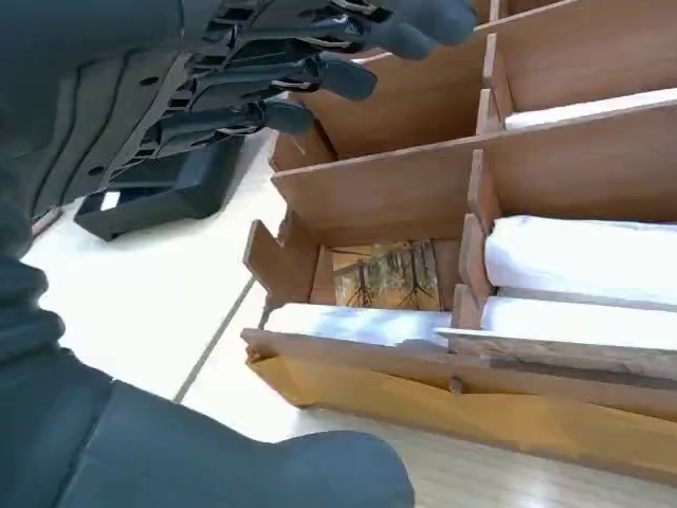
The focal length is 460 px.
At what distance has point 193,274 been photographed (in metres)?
0.371

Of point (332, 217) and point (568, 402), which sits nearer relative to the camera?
point (568, 402)

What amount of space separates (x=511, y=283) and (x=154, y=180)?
1.209ft

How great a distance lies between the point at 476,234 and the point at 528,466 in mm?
95

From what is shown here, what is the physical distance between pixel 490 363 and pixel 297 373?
9.2cm

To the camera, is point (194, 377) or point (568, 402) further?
point (194, 377)

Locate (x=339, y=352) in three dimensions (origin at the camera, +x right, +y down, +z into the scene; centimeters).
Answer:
(0.0, 3.7, 17.0)

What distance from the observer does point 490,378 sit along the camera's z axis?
5.53 inches

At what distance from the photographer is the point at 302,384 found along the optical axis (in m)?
0.209

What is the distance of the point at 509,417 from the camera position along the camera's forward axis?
0.156 meters

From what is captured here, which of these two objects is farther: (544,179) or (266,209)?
(266,209)

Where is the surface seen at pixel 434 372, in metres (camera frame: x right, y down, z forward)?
(0.032, 0.039, 0.151)

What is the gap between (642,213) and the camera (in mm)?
162

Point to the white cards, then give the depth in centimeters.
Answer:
(644, 266), 13.9 centimeters

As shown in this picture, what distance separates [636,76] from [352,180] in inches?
4.47

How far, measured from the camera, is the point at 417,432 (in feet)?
0.662

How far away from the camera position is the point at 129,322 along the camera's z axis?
364 millimetres

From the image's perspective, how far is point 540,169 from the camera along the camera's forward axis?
0.159 metres

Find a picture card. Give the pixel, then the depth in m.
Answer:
(389,275), 0.214 m
